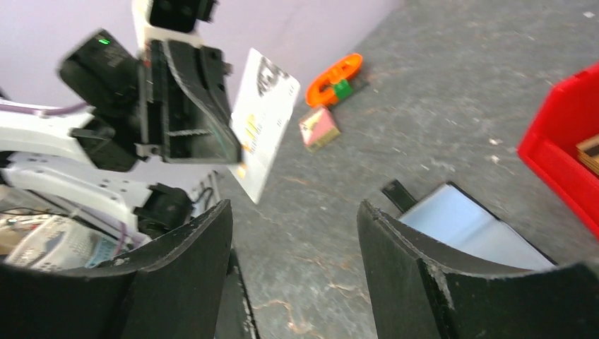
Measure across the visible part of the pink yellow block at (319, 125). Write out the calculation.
Real span ≈ 6.7 cm
Edges: (302, 137), (332, 118)
Apparent span = √((332 - 302)² + (137 - 118)²) = 36 px
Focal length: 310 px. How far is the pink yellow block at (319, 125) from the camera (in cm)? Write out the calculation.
Depth = focal length · real span / apparent span = 310 · 6.7 / 36 = 57.7 cm
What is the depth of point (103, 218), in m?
0.780
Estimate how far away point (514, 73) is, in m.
0.375
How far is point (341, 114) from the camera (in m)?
0.584
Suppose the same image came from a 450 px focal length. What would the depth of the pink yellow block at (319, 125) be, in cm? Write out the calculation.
Depth = focal length · real span / apparent span = 450 · 6.7 / 36 = 83.8 cm
